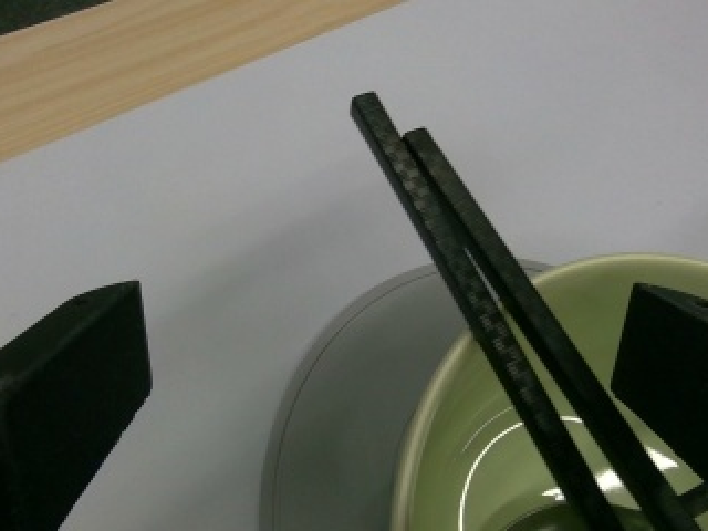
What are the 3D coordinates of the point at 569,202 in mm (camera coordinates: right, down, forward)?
(88, -26, 200)

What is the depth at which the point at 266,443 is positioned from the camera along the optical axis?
0.148 meters

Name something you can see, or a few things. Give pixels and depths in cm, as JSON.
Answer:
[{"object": "grey saucer", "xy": [335, 408], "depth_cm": 15.1}]

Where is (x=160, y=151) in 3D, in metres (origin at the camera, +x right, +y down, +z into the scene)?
(-0.078, -0.046, 0.189)

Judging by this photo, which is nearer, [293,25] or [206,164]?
[206,164]

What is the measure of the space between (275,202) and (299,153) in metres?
0.025

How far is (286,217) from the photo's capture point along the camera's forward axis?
183 millimetres

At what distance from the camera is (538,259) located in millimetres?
187

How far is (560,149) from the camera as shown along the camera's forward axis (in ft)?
0.691

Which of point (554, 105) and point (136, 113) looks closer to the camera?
point (136, 113)

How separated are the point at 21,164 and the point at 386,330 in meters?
0.153

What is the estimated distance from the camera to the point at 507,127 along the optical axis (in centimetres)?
21.3

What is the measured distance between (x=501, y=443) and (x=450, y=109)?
141 mm

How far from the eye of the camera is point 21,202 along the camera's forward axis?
0.174m

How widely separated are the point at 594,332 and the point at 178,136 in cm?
16.5

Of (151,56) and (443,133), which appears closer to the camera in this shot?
(443,133)

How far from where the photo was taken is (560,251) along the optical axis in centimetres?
19.0

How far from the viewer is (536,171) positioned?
0.205m
